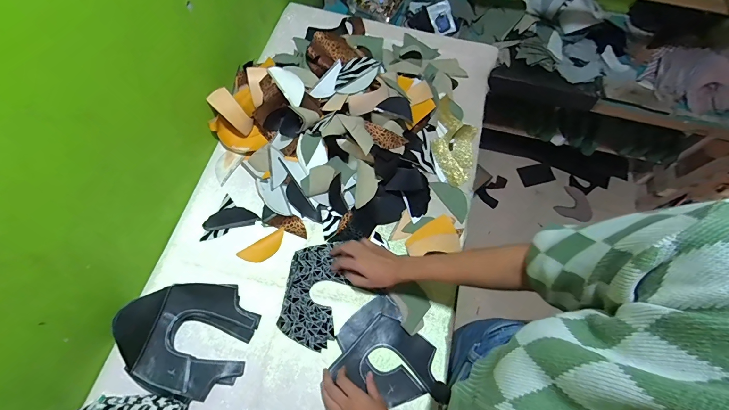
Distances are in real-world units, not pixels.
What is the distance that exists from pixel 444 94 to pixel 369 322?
569mm

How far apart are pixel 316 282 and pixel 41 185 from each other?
43.3 cm

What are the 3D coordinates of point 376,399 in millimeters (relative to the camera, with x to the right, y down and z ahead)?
(20, 319, 546)

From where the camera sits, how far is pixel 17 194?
39.2cm

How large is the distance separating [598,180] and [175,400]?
181.9cm

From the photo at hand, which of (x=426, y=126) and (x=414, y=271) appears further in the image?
(x=426, y=126)

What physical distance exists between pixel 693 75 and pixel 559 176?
26.11 inches

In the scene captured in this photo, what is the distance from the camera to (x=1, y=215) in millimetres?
382

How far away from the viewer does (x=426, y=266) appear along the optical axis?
1.795 feet

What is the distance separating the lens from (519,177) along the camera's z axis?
1610 millimetres

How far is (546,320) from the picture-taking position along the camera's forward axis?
29.8cm

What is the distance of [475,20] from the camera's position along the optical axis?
1082mm

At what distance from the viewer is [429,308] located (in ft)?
2.136

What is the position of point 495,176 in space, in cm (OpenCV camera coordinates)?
(62.6, -13.4, 159.5)

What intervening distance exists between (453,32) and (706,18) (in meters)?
0.704

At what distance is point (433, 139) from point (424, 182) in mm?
130

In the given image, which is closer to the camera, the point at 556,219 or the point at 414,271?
the point at 414,271

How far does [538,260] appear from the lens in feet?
1.280

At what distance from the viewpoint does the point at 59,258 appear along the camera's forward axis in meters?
0.464

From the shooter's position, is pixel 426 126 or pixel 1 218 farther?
pixel 426 126

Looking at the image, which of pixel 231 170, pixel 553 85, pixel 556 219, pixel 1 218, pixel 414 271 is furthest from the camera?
pixel 556 219

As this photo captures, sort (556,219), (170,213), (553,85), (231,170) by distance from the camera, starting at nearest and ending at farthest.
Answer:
(170,213)
(231,170)
(553,85)
(556,219)

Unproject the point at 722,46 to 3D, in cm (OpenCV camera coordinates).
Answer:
(109.3, -48.4, 102.0)
